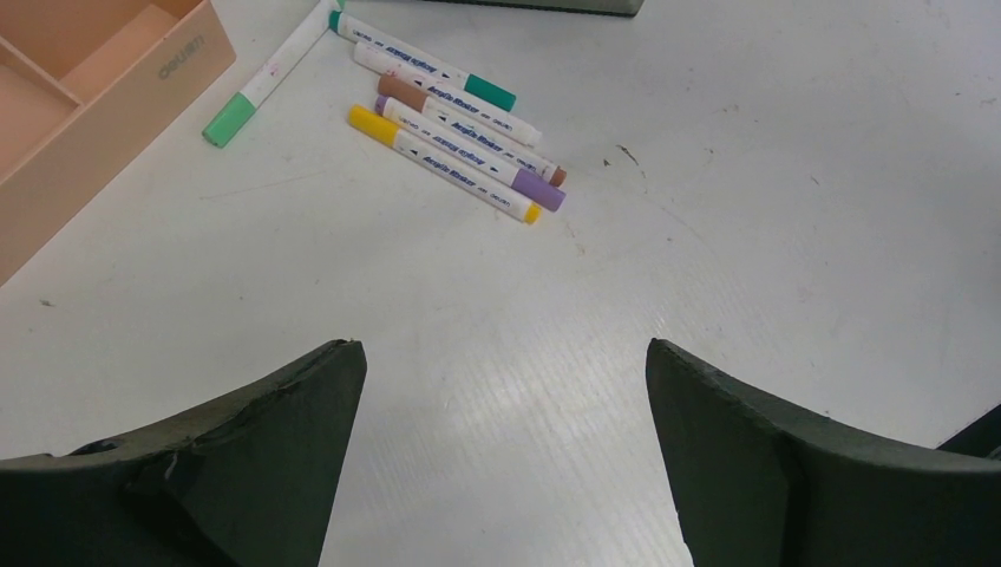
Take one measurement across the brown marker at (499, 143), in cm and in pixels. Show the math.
Actual size ≈ 12.4 cm
Opposite edges: (379, 80), (565, 178)
Apparent size = √((565 - 379)² + (178 - 80)²) = 210 px
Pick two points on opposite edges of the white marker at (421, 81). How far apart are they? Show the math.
Actual size ≈ 12.3 cm
Opposite edges: (354, 49), (539, 139)
Apparent size = √((539 - 354)² + (139 - 49)²) = 206 px
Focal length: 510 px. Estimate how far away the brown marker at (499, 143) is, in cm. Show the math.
Depth = focal length × actual size / apparent size = 510 × 12.4 / 210 = 30.1 cm
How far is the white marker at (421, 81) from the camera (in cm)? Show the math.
Depth = focal length × actual size / apparent size = 510 × 12.3 / 206 = 30.5 cm
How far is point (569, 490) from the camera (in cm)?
25.4
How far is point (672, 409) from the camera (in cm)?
12.6
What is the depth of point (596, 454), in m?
0.261
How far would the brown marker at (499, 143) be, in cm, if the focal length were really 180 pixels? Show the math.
Depth = focal length × actual size / apparent size = 180 × 12.4 / 210 = 10.6 cm
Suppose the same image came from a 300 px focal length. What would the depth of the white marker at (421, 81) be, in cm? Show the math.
Depth = focal length × actual size / apparent size = 300 × 12.3 / 206 = 17.9 cm
